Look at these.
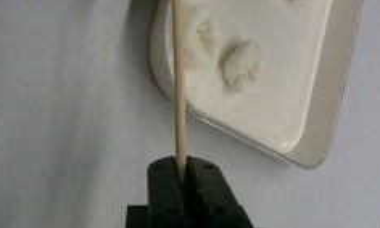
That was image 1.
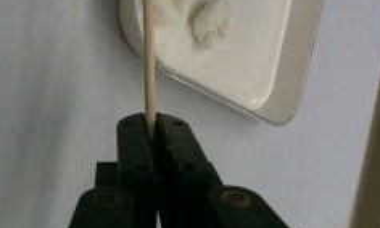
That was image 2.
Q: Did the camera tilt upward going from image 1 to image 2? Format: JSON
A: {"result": "no"}
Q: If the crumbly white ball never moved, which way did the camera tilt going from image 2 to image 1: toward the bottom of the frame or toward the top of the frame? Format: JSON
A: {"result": "toward the top of the frame"}
